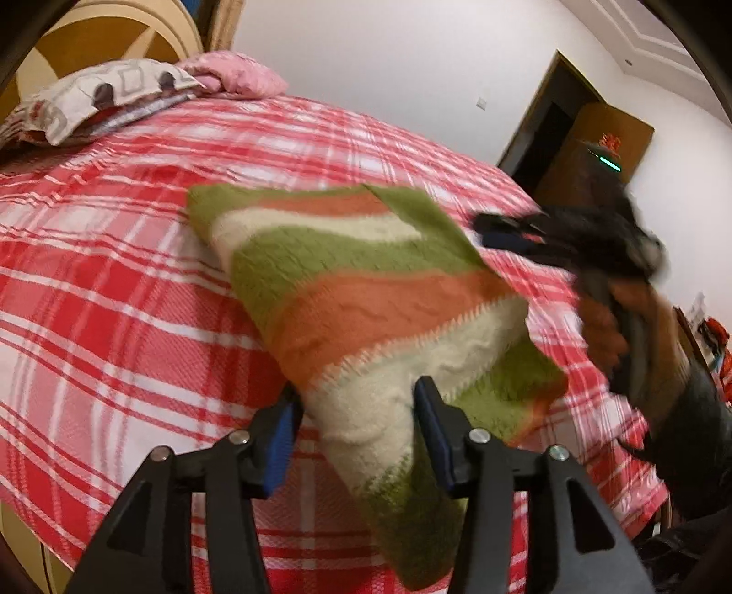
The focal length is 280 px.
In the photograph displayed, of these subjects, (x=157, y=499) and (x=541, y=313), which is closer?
(x=157, y=499)

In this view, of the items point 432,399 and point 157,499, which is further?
point 432,399

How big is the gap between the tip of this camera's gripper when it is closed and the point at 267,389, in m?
0.051

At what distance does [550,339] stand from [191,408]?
0.361 m

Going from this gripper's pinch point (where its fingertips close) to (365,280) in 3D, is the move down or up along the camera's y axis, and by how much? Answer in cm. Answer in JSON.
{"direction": "up", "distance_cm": 5.1}

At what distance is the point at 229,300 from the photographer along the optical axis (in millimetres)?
171

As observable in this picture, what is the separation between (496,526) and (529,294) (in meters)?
0.381

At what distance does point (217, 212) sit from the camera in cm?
16.4

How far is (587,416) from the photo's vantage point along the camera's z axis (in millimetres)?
218

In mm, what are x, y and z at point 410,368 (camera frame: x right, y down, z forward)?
(23, 25, 120)

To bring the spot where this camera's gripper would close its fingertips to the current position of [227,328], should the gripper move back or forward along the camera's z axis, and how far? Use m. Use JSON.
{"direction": "forward", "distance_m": 0.027}

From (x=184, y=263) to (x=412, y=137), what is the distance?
3.768 ft

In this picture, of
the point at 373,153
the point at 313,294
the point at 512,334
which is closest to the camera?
the point at 313,294

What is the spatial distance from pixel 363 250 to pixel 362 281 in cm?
3.5

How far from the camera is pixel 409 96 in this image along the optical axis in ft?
5.191

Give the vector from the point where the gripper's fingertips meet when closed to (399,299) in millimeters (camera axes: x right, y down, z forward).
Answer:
(22, -41, 14)

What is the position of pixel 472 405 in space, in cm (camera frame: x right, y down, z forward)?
(6.3, 5.2, 13.9)

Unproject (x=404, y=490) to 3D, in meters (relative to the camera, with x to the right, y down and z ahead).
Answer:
(0.017, 0.066, 0.086)

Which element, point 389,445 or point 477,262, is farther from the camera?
point 477,262

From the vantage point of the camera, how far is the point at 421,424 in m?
0.098

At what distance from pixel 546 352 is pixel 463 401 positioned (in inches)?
7.75

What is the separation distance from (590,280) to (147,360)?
30.1 centimetres

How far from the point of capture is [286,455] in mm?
84

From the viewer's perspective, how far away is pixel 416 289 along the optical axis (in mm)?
158

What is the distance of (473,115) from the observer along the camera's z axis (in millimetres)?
1724

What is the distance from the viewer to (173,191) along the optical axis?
0.227m

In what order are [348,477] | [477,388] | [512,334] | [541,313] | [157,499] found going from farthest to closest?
1. [541,313]
2. [512,334]
3. [477,388]
4. [348,477]
5. [157,499]
